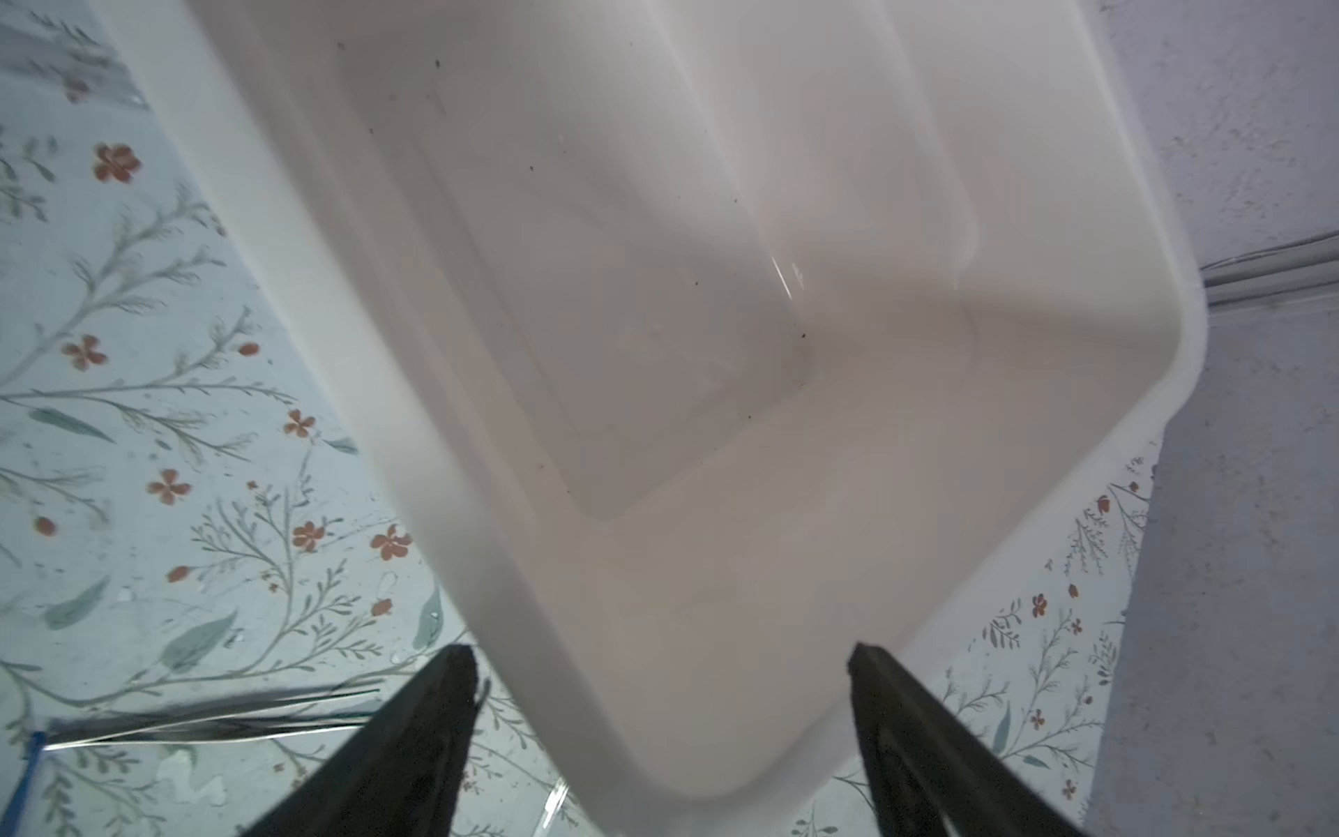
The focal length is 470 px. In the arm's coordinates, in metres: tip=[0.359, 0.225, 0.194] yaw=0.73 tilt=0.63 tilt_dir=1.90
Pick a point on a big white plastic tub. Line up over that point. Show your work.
Big white plastic tub: at (736, 294)
Where the gripper would land: (576, 539)
Gap right in the image ~ 0.097 m
Gap up in the image ~ 0.136 m
Image right, in the arm's axes = (cos(yaw), sin(yaw)) = (cos(0.73), sin(0.73)) = (0.745, 0.667)
Image up, in the arm's axes = (-sin(yaw), cos(yaw)) = (-0.667, 0.745)
Move = gap right * image right + gap up * image up = 0.097 * (0.745, 0.667) + 0.136 * (-0.667, 0.745) = (-0.018, 0.166) m
Target = tip + move = (0.359, 0.225) + (-0.018, 0.166) = (0.341, 0.391) m
Distance to move = sqrt((-0.018)**2 + 0.166**2) = 0.167 m
Lined up already (within 0.02 m)? 0.167 >= 0.02, so no
